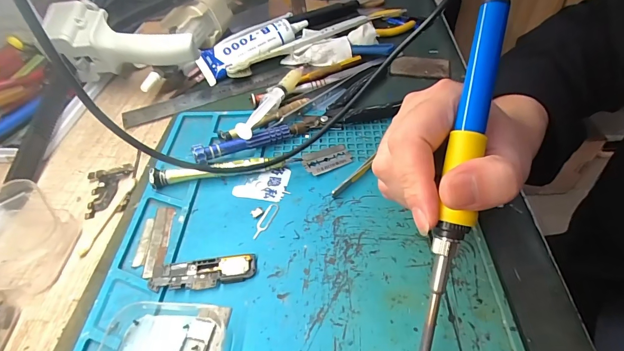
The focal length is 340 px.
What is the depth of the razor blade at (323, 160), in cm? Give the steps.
Endpoints: (304, 167), (350, 152)
True size ≈ 4.0 cm
Apparent size = √((350 − 304)² + (167 − 152)²) = 48 px
Depth = focal length × true size ÷ apparent size = 340 × 4.0 ÷ 48 = 28.3 cm
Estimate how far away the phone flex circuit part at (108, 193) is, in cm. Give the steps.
Endpoints: (126, 163), (86, 219)
True size ≈ 5.7 cm
Apparent size = √((126 − 86)² + (219 − 163)²) = 69 px
Depth = focal length × true size ÷ apparent size = 340 × 5.7 ÷ 69 = 28.1 cm
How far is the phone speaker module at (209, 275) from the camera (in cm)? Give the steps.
Endpoints: (149, 281), (256, 267)
True size ≈ 7.0 cm
Apparent size = √((256 − 149)² + (281 − 267)²) = 108 px
Depth = focal length × true size ÷ apparent size = 340 × 7.0 ÷ 108 = 22.0 cm
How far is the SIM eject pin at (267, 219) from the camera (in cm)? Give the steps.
Endpoints: (276, 203), (253, 239)
True size ≈ 3.1 cm
Apparent size = √((276 − 253)² + (239 − 203)²) = 43 px
Depth = focal length × true size ÷ apparent size = 340 × 3.1 ÷ 43 = 24.5 cm
